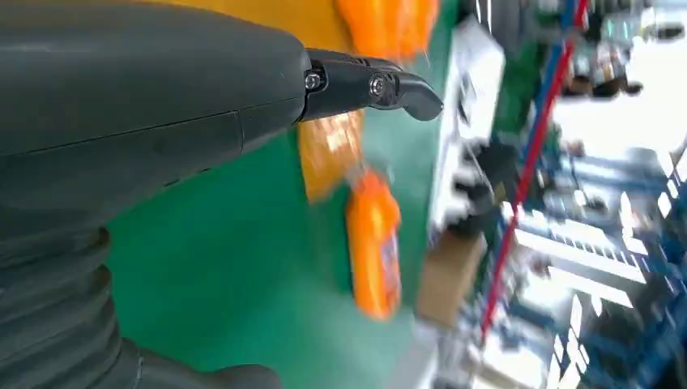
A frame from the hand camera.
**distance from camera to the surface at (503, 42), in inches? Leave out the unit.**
27.2

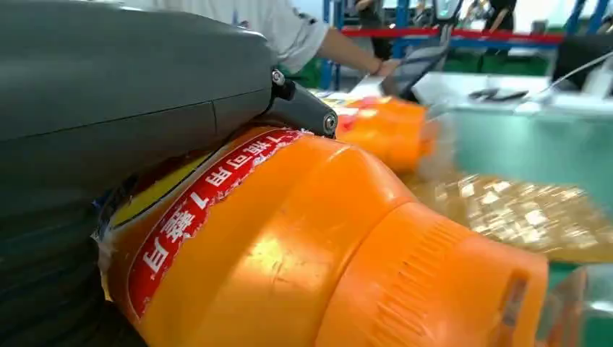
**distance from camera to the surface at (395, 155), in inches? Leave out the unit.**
11.4

